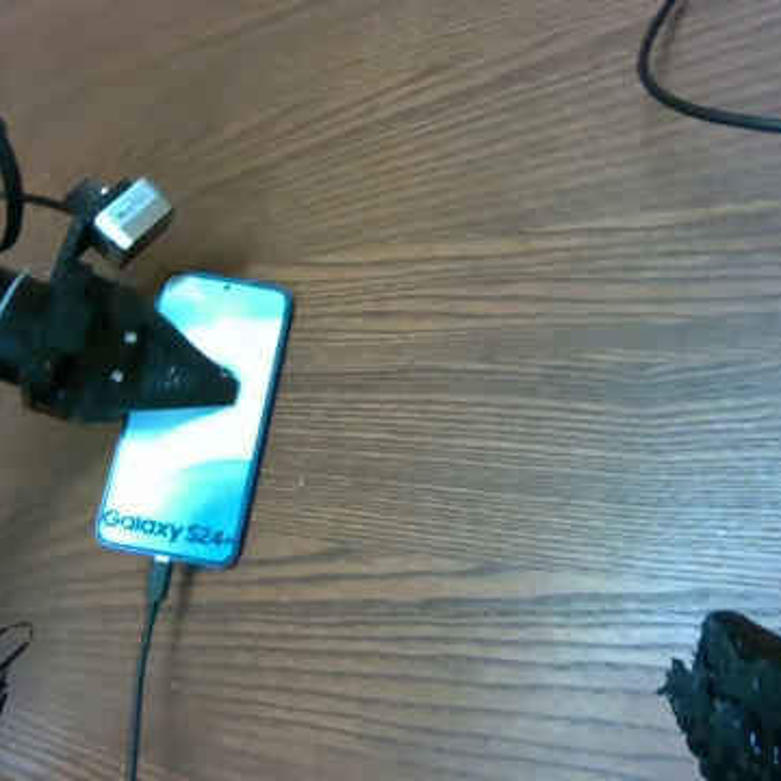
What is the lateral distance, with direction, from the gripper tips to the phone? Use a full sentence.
The side offset from the fingertips to the phone works out to 9.5 cm left.
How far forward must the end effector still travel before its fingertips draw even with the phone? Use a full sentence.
The forward offset of the phone from the gripper's fingertips along the gripper's axis is 26.1 cm.
